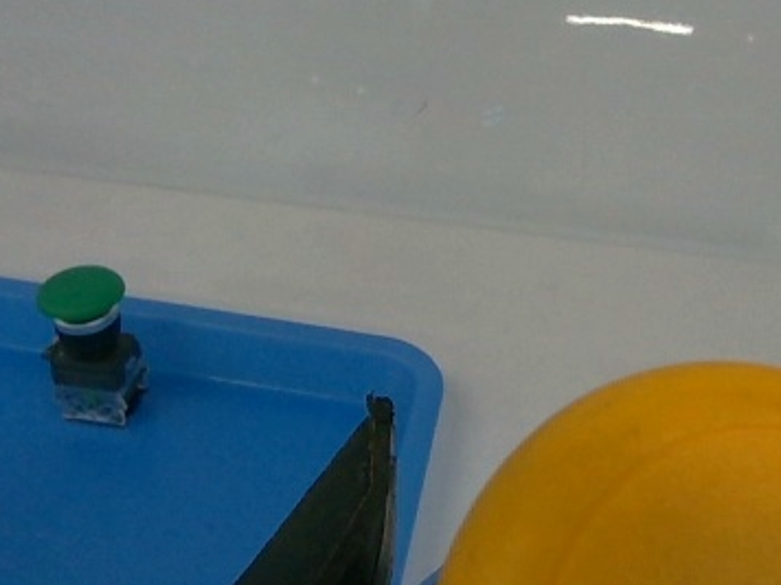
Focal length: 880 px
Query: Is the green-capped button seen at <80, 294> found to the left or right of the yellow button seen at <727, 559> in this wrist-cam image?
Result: left
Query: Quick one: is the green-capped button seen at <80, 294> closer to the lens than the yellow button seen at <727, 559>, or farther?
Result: farther
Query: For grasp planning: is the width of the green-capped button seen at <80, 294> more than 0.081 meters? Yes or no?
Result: no
